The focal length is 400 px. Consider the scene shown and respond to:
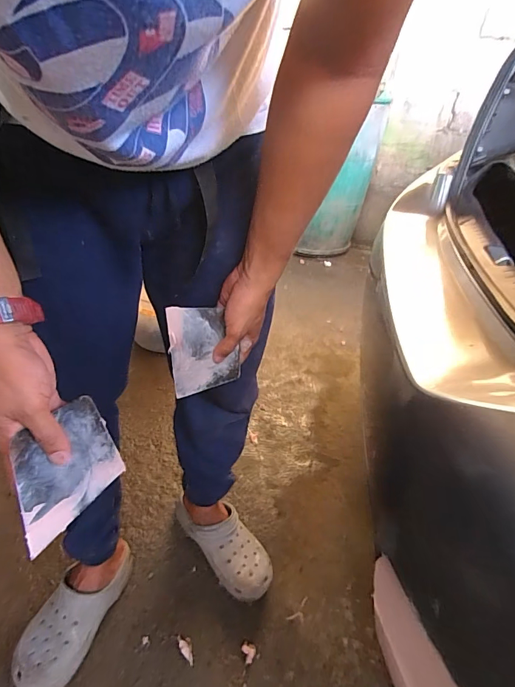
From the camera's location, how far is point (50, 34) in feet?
0.679

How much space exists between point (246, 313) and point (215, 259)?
8.8 cm

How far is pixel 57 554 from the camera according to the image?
2.639 ft

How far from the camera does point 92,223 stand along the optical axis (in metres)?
0.463

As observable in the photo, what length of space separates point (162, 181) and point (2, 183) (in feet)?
0.562

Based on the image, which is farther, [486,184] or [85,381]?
[486,184]

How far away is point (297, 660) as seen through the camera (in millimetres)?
733

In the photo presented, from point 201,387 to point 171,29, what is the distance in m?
0.440

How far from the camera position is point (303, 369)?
1.562 meters

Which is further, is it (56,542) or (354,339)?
(354,339)

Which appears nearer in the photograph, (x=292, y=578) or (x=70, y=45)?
(x=70, y=45)

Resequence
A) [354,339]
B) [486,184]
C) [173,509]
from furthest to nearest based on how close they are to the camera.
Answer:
[354,339]
[486,184]
[173,509]

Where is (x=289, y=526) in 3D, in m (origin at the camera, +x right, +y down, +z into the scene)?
(0.073, 0.457, 0.981)

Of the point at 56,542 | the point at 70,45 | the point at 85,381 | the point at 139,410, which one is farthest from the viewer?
the point at 139,410

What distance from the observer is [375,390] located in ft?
2.337

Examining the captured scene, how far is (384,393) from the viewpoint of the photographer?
69.1cm

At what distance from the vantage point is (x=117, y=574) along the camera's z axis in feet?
2.485

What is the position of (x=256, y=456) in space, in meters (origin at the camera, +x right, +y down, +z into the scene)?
(-0.011, 0.334, 1.148)

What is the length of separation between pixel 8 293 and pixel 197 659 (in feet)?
2.440

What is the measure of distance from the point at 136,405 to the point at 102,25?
1110 mm

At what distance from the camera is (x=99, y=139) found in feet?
0.973

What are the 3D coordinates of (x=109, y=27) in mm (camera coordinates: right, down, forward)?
(-81, -170, 211)

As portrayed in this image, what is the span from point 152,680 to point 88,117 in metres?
0.857
